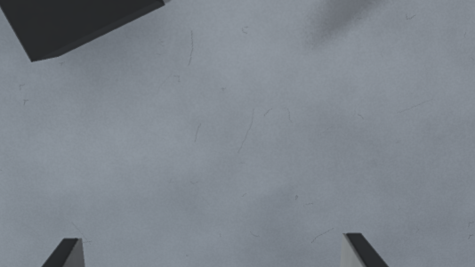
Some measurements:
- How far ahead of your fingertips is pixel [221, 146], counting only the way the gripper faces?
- 48 millimeters
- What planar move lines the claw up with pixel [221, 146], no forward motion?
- right 4 millimeters; up 18 millimeters
